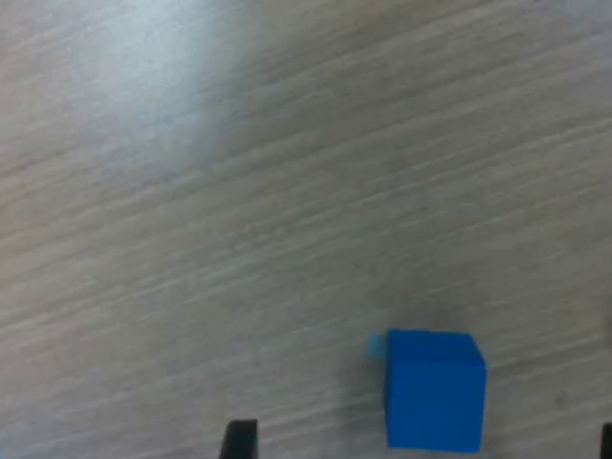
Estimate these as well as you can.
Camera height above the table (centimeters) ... 17.9
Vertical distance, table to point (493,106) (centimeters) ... 0.0
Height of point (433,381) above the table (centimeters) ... 2.5
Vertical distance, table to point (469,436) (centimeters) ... 2.6
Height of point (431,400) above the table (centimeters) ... 2.5
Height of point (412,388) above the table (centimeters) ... 2.5
